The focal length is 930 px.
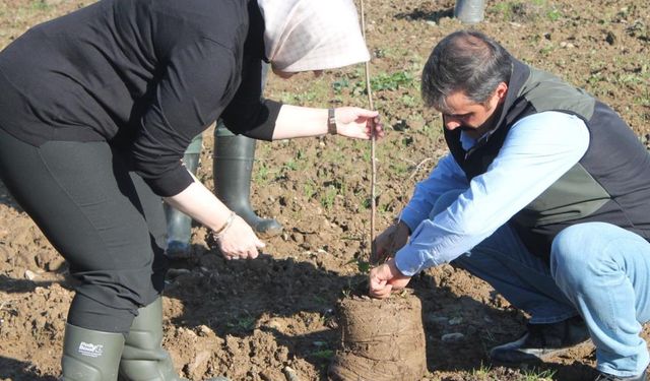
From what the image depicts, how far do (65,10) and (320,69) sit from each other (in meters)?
8.52

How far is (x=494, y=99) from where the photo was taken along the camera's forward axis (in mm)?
3238

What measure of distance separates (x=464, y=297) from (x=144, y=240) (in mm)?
1881

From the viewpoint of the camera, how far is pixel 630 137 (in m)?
3.42

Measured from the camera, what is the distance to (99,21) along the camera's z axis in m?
2.78

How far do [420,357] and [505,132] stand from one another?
0.94 meters

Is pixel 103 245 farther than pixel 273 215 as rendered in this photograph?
No

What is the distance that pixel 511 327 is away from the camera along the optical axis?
162 inches

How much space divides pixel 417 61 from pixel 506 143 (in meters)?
4.75

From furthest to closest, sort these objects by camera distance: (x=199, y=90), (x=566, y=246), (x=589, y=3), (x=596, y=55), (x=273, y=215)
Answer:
(x=589, y=3)
(x=596, y=55)
(x=273, y=215)
(x=566, y=246)
(x=199, y=90)

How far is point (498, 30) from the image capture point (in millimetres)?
8570

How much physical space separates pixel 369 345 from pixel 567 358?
92 centimetres

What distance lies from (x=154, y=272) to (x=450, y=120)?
1.17 metres

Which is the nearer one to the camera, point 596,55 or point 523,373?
point 523,373

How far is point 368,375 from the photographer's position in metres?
3.53

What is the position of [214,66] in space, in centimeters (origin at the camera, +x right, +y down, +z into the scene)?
(-31, -35, 264)

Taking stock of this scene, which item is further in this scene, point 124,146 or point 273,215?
point 273,215

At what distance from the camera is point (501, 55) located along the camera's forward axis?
3205 millimetres

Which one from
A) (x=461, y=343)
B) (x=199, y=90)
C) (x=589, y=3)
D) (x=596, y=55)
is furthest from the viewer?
(x=589, y=3)

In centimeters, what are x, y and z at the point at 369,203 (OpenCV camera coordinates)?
(26, 8, 539)

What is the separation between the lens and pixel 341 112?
140 inches

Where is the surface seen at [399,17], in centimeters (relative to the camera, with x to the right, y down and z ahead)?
(76, -176, 946)

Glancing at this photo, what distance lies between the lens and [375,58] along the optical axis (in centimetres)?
807
